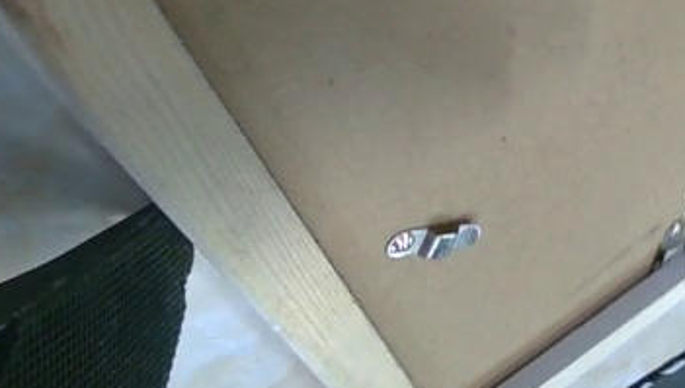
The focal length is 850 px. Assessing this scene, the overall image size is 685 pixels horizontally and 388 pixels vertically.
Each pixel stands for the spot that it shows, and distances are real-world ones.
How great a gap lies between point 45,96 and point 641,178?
17.1 centimetres

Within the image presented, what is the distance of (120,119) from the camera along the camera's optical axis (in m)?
0.13

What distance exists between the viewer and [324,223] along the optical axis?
178 millimetres

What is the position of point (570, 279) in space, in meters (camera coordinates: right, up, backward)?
(0.072, -0.027, -0.262)

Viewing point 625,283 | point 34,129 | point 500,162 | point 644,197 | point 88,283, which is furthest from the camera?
point 625,283

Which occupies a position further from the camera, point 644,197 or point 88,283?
point 644,197

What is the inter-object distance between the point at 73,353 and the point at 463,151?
10.3 centimetres

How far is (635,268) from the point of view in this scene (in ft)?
0.93

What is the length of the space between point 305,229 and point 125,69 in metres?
0.06

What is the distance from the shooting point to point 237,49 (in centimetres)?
13.4

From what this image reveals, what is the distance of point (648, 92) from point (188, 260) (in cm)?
12.5

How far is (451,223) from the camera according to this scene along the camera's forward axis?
204 mm

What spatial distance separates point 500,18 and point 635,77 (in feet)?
0.19

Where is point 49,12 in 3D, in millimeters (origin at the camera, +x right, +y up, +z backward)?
(-38, 24, -114)

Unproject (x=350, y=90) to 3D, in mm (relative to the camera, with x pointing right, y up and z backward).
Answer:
(2, 19, -154)

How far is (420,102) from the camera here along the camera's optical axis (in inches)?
6.53

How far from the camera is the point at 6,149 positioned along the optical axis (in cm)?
13.1

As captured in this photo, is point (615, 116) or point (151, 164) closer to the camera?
point (151, 164)

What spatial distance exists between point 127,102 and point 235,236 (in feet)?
0.14

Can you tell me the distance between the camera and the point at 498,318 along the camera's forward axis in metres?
0.25

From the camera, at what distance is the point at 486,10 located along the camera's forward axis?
156 millimetres

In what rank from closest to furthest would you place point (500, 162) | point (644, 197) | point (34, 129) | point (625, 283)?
point (34, 129) < point (500, 162) < point (644, 197) < point (625, 283)

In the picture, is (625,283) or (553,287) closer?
(553,287)
